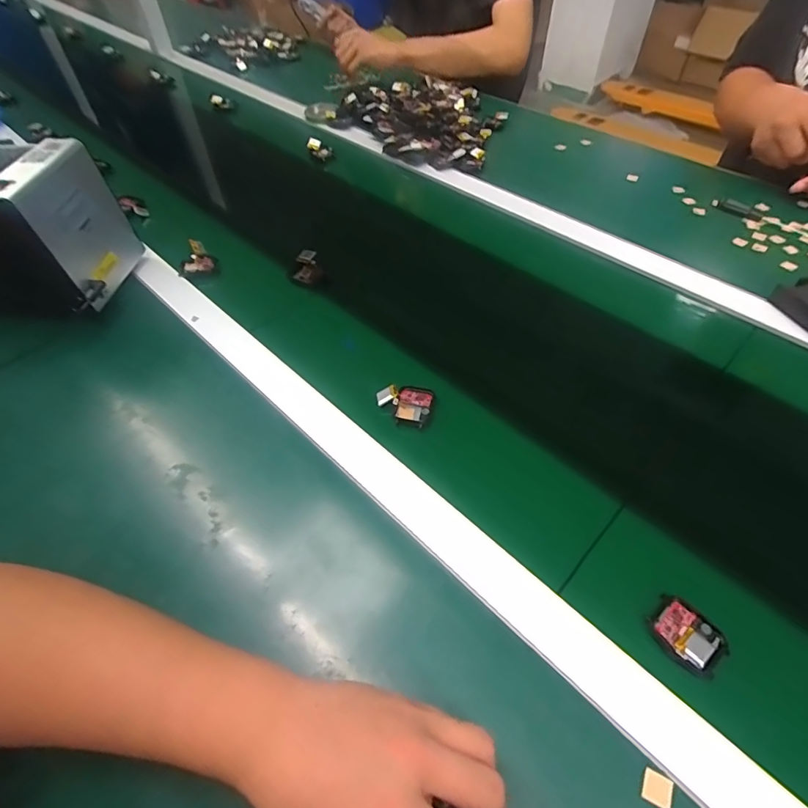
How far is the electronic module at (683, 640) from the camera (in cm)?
32.1
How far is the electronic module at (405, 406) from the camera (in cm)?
45.1
